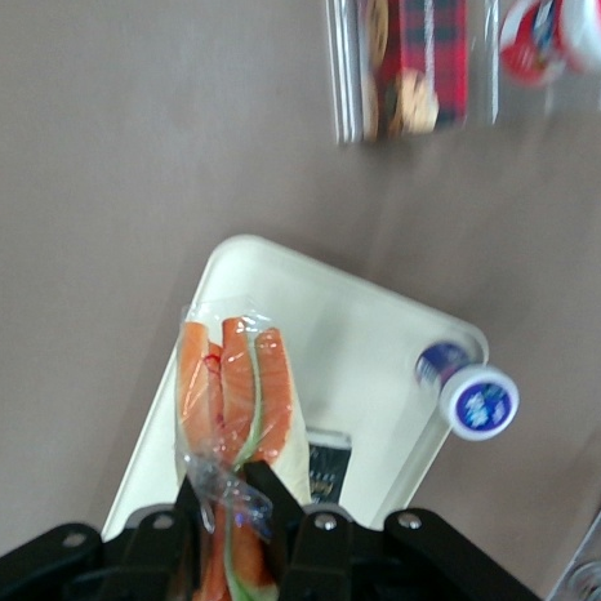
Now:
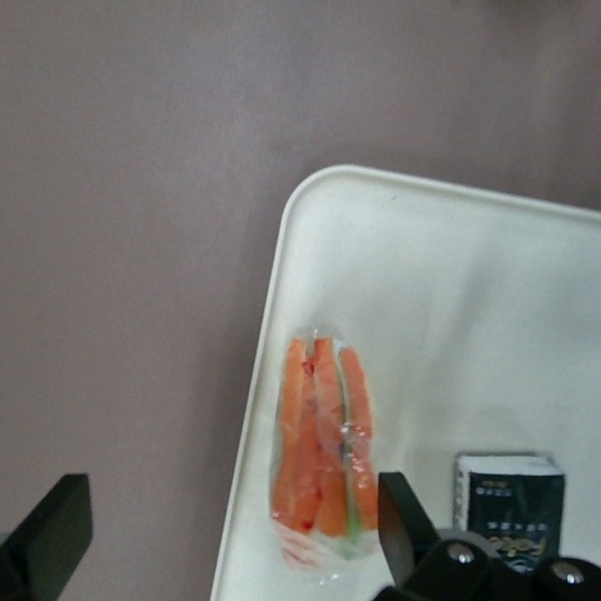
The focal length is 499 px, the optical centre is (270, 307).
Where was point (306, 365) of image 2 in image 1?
[210, 357]
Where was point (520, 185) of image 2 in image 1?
[361, 269]
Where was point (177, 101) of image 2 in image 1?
[151, 167]
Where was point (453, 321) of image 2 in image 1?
[305, 345]
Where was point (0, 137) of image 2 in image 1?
[16, 160]
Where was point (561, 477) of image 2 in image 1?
[349, 451]
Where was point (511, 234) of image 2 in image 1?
[350, 298]
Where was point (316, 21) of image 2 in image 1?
[254, 138]
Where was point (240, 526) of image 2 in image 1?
[142, 455]
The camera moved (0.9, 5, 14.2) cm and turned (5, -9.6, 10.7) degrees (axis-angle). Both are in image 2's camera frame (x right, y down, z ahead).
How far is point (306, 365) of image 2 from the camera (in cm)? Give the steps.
Same point in image 1: (210, 357)
Lens distortion: small
Without the rotation = (210, 357) rotated by (-5, 9.6, -10.7) degrees = (308, 404)
Shift in y = 404 - 365 = 39 px
Pixels from centre = 404 - 307 = 97 px
Depth = (focal length · move down - pixels from centre · move ahead) / shift = (499 · 5 - 97 · 14.2) / 39 = (2495 - 1377.4) / 39 = 1117.6 / 39 = 28.7 cm
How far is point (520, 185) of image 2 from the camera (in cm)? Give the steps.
Same point in image 1: (361, 269)
Lens distortion: small
Without the rotation = (361, 269) rotated by (-5, 9.6, -10.7) degrees = (445, 287)
Shift in y = 287 - 185 = 102 px
Pixels from centre = 287 - 307 = -20 px
Depth = (focal length · move down - pixels from centre · move ahead) / shift = (499 · 5 - (-20) · 14.2) / 102 = (2495 - (-284)) / 102 = 2779 / 102 = 27.2 cm
